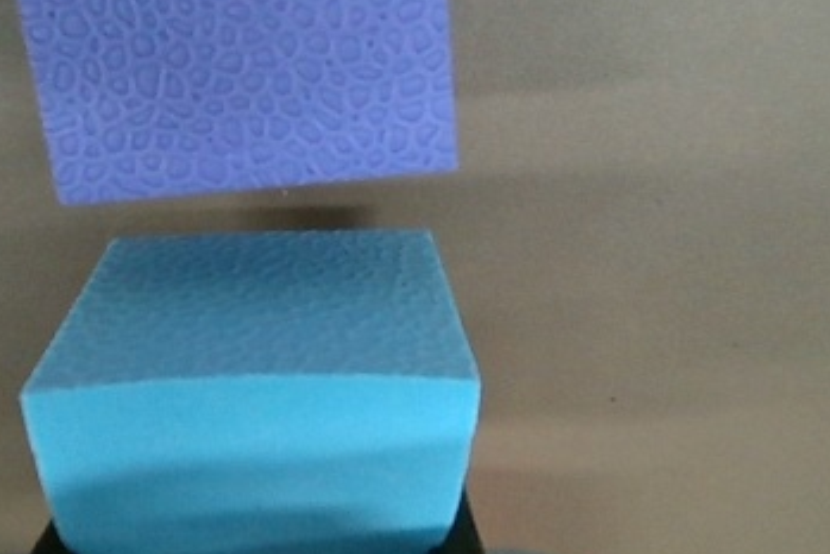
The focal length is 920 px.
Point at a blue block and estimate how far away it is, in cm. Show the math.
Pixel: (255, 405)
Endpoints: (43, 485), (462, 485)
Span in pixels = 462 - 43 = 419 px
Physical span ≈ 5.7 cm
Distance from the camera = focal length * physical span / span in pixels = 920 * 5.7 / 419 = 12.5 cm
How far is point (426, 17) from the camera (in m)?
0.12
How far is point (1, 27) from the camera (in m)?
0.19
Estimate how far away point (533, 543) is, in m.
0.23
